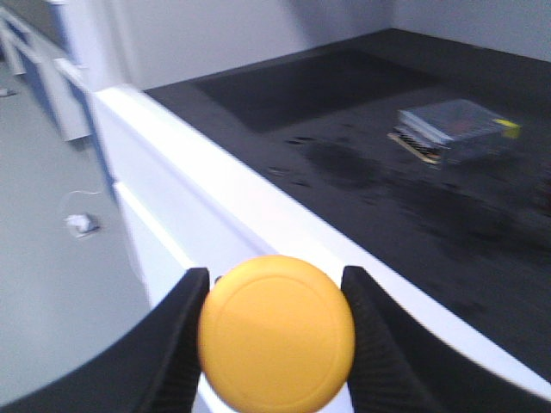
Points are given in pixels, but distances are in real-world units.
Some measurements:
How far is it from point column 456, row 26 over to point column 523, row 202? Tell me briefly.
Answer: Estimated: 68.6 cm.
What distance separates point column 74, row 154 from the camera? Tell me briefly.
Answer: It's roughly 248.9 cm from the lens.
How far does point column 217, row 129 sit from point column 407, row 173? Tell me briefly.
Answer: It comes to 29.5 cm.
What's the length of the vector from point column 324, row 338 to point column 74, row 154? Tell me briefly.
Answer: Best guess: 267.4 cm.
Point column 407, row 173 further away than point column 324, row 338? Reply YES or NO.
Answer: YES
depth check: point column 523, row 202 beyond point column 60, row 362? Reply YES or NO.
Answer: NO
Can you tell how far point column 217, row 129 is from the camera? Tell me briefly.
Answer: Approximately 66.0 cm.
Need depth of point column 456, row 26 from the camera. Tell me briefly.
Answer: Estimated at 101.2 cm.
